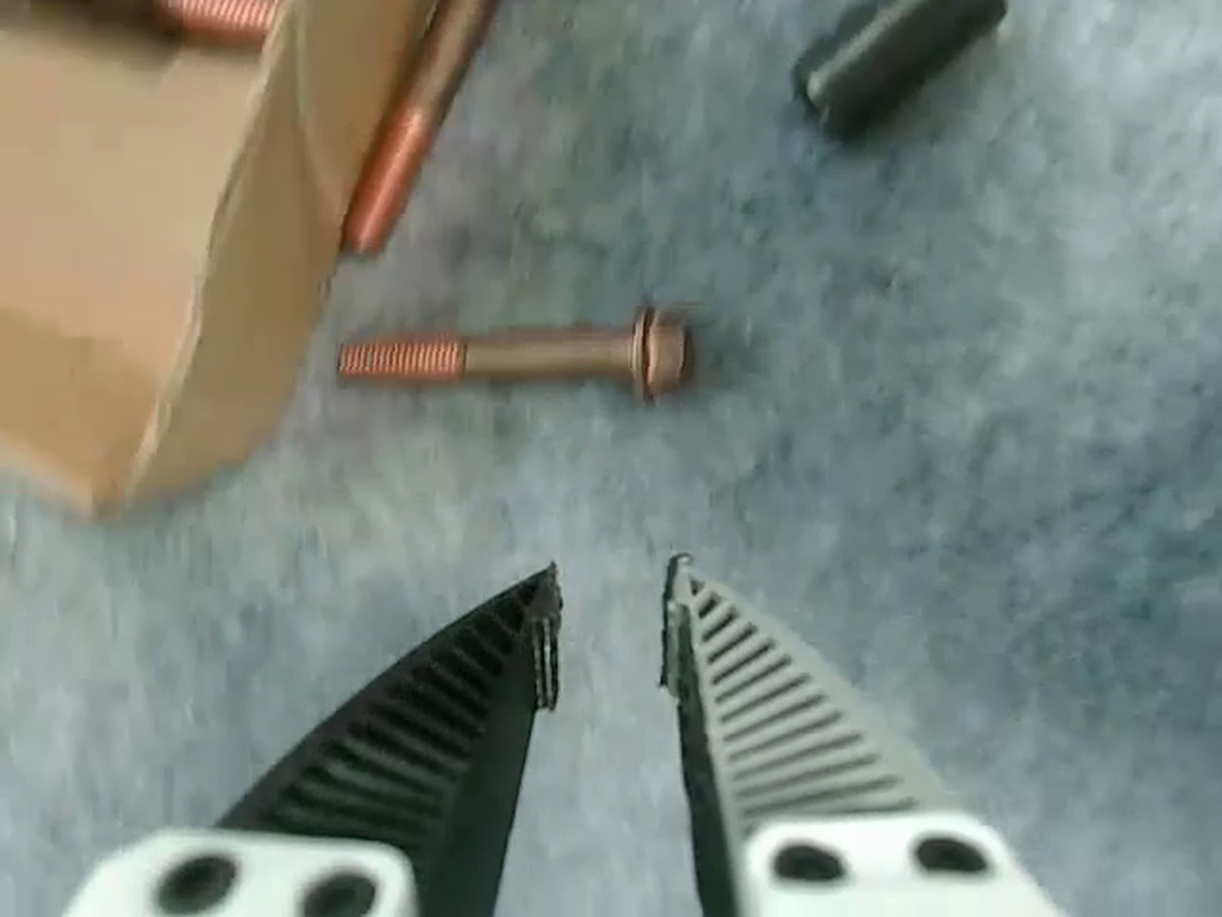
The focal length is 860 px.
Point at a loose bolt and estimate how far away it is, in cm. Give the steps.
Location: (516, 356)
Edges: (340, 353), (690, 353)
Span in the image = 690 - 340 = 350 px
True span ≈ 7.9 cm
Distance = focal length × true span / span in the image = 860 × 7.9 / 350 = 19.4 cm
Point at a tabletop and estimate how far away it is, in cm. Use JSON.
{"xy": [993, 478], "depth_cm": 17.6}
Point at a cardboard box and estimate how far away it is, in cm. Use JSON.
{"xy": [210, 249], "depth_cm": 14.4}
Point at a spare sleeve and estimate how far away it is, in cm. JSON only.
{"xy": [898, 54], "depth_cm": 15.3}
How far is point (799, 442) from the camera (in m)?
0.182
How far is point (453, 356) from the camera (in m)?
0.185
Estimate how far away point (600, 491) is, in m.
0.193
